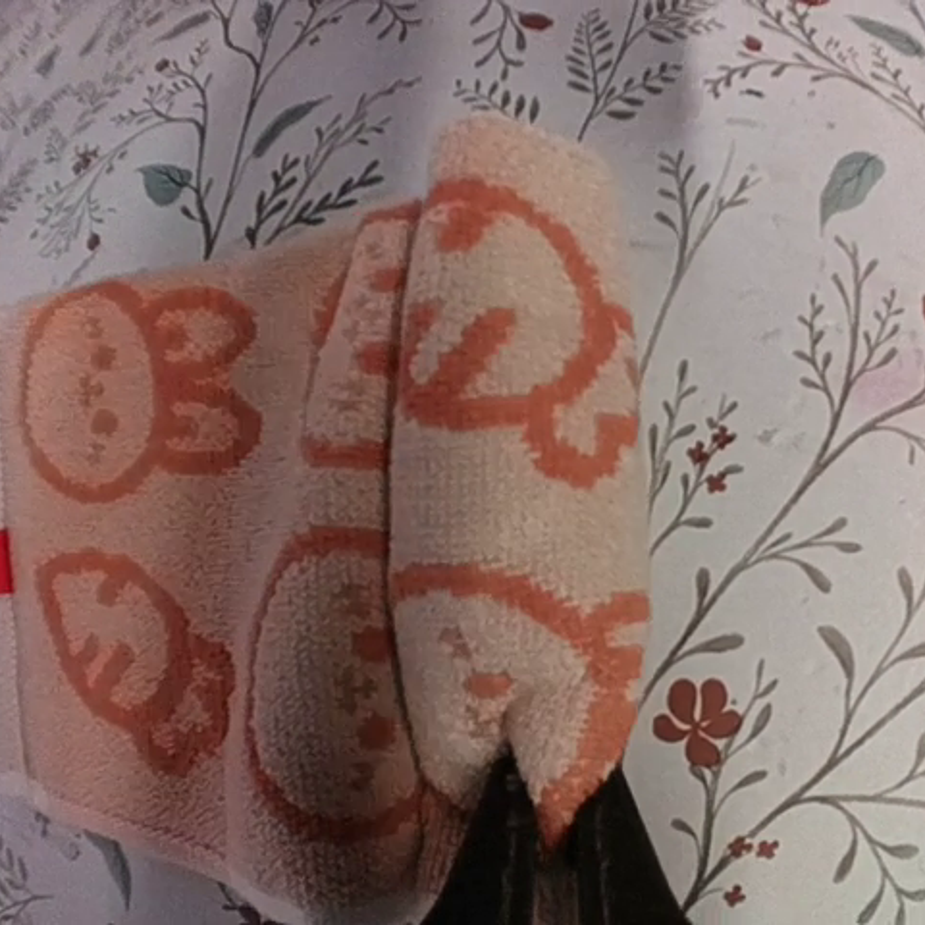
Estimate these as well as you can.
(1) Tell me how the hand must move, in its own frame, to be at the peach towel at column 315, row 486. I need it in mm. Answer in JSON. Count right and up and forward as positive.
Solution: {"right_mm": -36, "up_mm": 42, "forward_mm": 20}
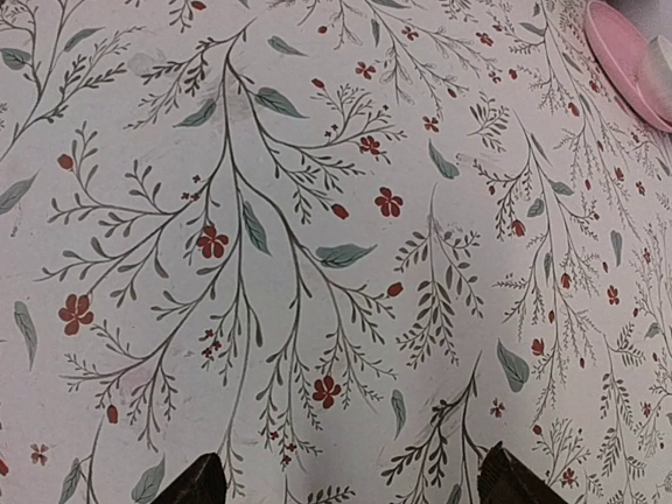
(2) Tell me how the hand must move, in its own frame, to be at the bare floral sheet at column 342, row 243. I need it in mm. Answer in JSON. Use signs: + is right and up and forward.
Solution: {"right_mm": -4, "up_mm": 14, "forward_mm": 124}
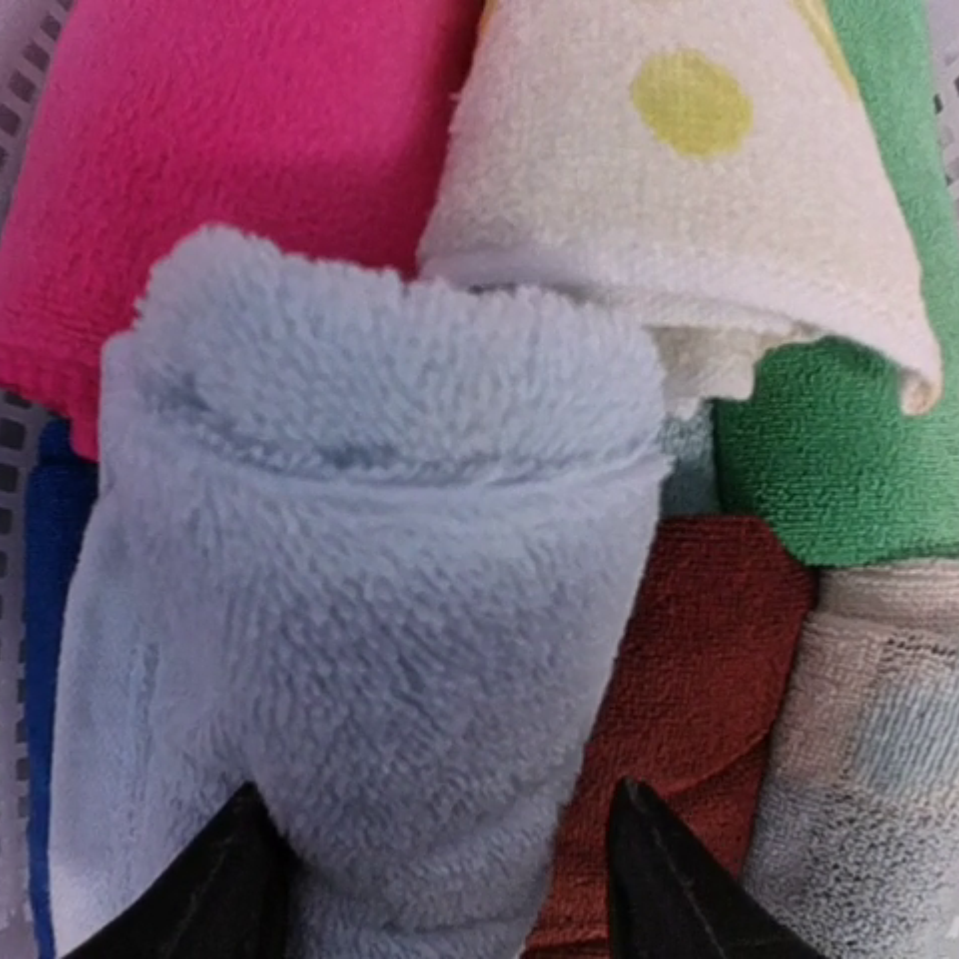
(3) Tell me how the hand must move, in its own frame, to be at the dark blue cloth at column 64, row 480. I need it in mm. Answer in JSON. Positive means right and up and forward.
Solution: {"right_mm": -81, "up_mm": 29, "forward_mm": 54}
